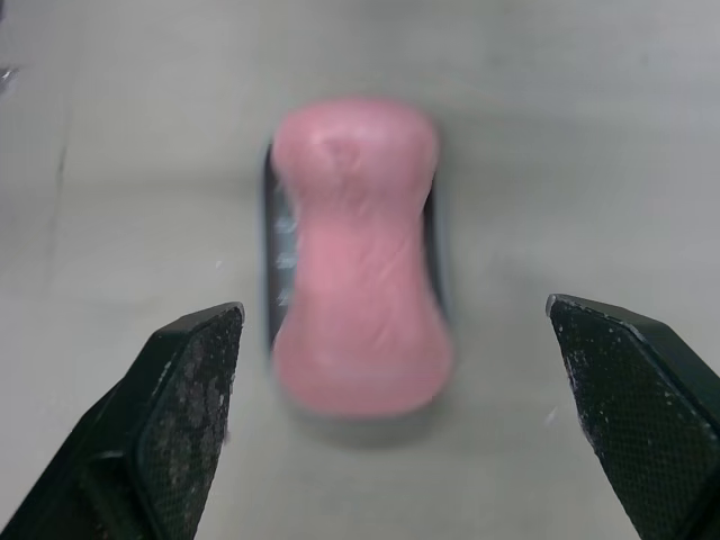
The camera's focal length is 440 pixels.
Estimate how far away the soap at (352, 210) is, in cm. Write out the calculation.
Real span ~ 9.1 cm
Opposite edges: (344, 99), (367, 417)
Span in the image = sqrt((367 - 344)**2 + (417 - 99)**2) = 319 px
Depth = focal length * real span / span in the image = 440 * 9.1 / 319 = 12.6 cm
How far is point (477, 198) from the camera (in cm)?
15.1
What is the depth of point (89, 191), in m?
0.148
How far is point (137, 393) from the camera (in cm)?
6.2
